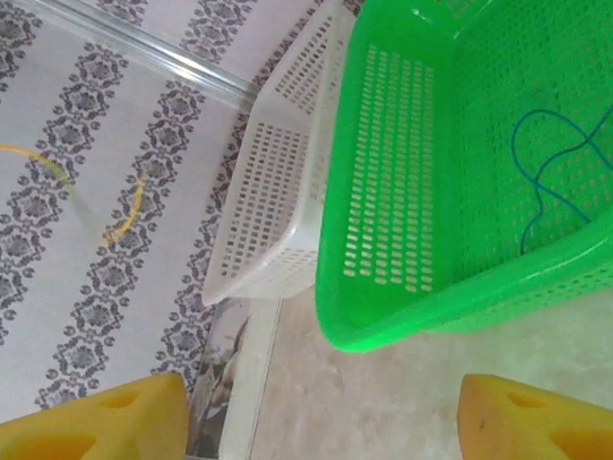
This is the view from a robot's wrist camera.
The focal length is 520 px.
Q: Depth-wise, the spot at pixel 484,414 or the spot at pixel 538,169: which comes first?
a: the spot at pixel 484,414
b: the spot at pixel 538,169
A: a
Q: Guess how far the spot at pixel 592,191 is from the lens.
a: 16.8 centimetres
b: 29.6 centimetres
A: b
Q: Does the gap between the lens and the spot at pixel 319,456 exceed 31 centimetres?
a: Yes
b: No
A: a
Q: Please determine how far apart the spot at pixel 592,191 and the spot at pixel 41,92 are.
a: 153.5 centimetres
b: 37.7 centimetres
c: 76.1 centimetres
A: c
